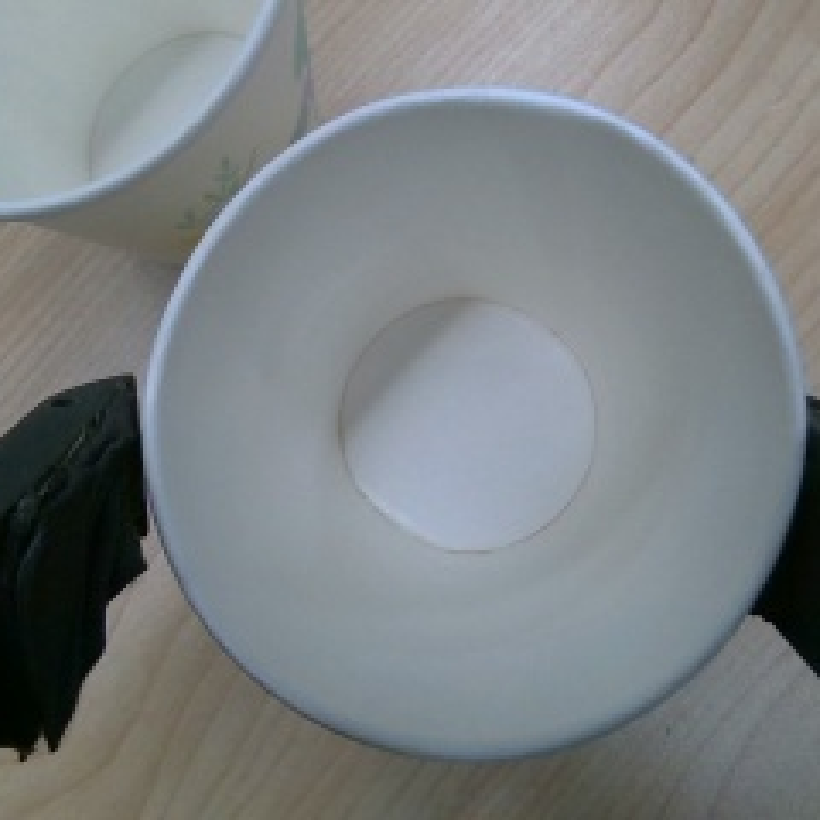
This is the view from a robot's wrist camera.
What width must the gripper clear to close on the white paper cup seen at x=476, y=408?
69 mm
